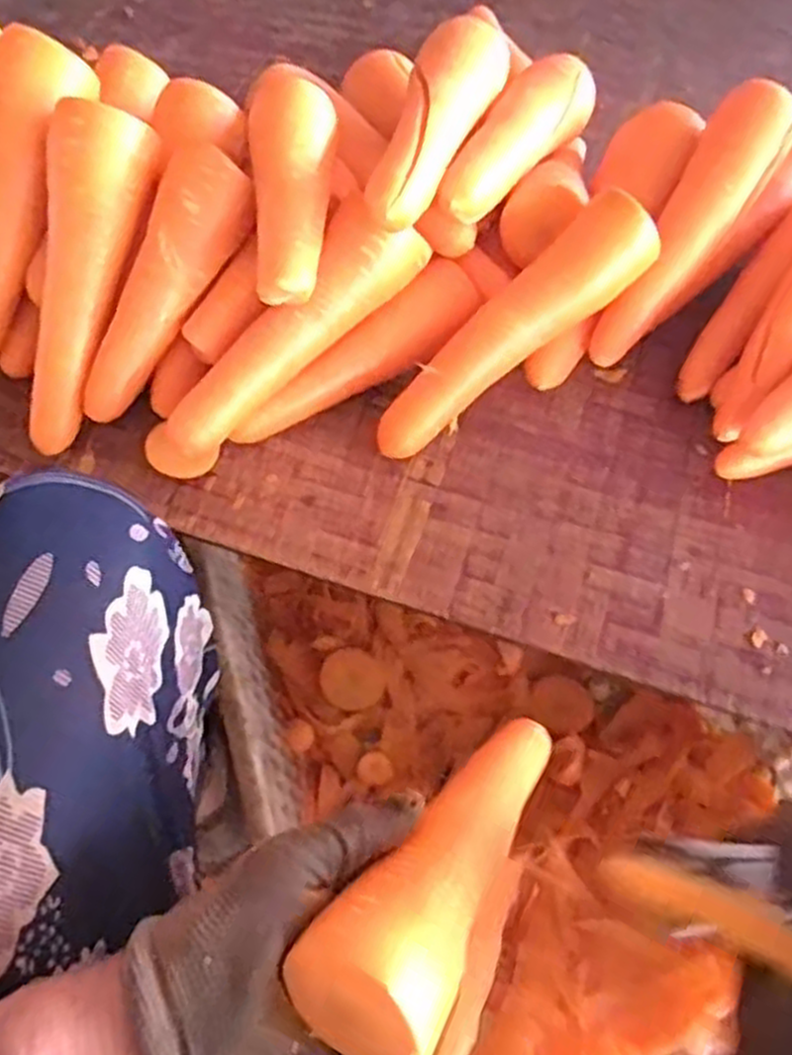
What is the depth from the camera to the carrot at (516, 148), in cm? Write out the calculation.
Edge pixels: (439, 203), (588, 67)
Physical span across the view: about 13.4 cm
Span in pixels = sqrt((588 - 439)^2 + (203 - 67)^2) = 202 px
Focal length: about 790 px
Distance = focal length * physical span / span in pixels = 790 * 13.4 / 202 = 52.4 cm
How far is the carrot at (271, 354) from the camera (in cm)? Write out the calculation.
Edge pixels: (164, 475), (412, 227)
Physical span across the view: about 21.4 cm
Span in pixels = sqrt((412 - 164)^2 + (475 - 227)^2) = 351 px
Distance = focal length * physical span / span in pixels = 790 * 21.4 / 351 = 48.2 cm
